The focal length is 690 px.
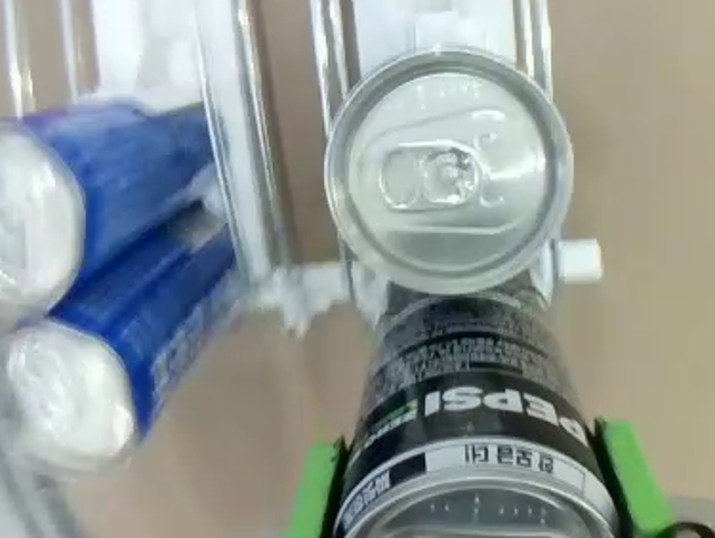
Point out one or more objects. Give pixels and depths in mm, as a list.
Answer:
- black can (464, 413): 122 mm

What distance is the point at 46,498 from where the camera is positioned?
59.08 inches

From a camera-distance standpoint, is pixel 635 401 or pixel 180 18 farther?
pixel 635 401

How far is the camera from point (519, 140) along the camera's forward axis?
16.2cm

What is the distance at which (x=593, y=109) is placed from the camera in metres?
0.279

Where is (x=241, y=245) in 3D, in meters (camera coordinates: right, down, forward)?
(-0.052, -0.011, 0.306)

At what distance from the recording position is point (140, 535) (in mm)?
381

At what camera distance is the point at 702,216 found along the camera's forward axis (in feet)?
0.948

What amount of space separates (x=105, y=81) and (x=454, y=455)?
250mm

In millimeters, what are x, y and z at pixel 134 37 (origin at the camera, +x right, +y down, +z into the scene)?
(-100, -101, 283)

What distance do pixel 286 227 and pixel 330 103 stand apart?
0.059m

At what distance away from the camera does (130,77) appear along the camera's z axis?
28.9cm

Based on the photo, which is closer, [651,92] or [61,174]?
[61,174]

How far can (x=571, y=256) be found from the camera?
29.7cm

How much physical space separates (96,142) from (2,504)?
1.601 metres

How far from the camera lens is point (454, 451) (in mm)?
112

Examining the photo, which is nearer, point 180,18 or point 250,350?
point 180,18

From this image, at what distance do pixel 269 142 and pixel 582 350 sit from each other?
6.90 inches
